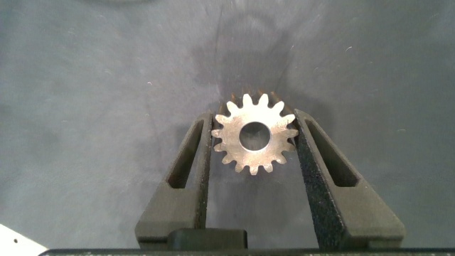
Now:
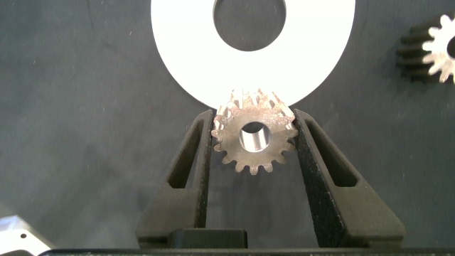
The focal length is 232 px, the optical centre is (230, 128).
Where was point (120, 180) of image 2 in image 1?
[17, 123]
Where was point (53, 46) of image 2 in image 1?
out of view
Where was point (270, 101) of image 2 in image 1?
moved
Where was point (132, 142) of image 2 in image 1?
[13, 70]
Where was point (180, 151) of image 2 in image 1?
on the gripper
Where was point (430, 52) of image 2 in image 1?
out of view
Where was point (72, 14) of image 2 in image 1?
out of view
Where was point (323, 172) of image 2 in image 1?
on the gripper
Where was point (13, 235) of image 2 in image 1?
out of view
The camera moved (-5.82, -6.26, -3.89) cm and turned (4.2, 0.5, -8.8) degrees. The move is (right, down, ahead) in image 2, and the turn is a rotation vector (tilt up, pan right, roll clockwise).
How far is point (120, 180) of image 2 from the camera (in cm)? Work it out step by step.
In image 1: (17, 123)
Lens distortion: small
Corrected for the turn = (17, 123) rotated by (-4.2, -0.5, 8.8) degrees = (16, 107)
Shift in x = 16 − 120 = -104 px
Pixels from centre = 16 − 230 = -214 px
Depth = (focal length × move right − pixels from centre × move ahead) ÷ shift = (232 × (-5.82) − (-214) × (-3.89)) ÷ (-104) = (-1350.24 − 832.46) ÷ (-104) = -2182.7 ÷ (-104) = 21.0 cm
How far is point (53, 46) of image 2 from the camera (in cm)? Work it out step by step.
In image 1: out of view, so can't triangulate
Depth by eye ≈ 18.2 cm
